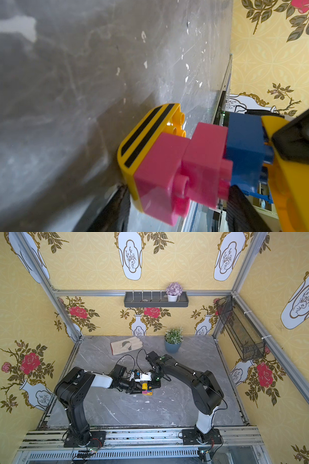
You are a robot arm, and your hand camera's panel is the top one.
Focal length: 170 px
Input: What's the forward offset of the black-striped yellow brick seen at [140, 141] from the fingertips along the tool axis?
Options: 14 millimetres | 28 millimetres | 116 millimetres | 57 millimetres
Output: 14 millimetres
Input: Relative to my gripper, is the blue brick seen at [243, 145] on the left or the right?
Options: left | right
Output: right
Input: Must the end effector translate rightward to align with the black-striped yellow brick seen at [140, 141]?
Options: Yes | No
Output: No
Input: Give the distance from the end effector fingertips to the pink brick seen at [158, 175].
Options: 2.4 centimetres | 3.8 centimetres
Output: 2.4 centimetres
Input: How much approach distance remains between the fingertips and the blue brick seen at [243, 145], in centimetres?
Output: 0.8 centimetres
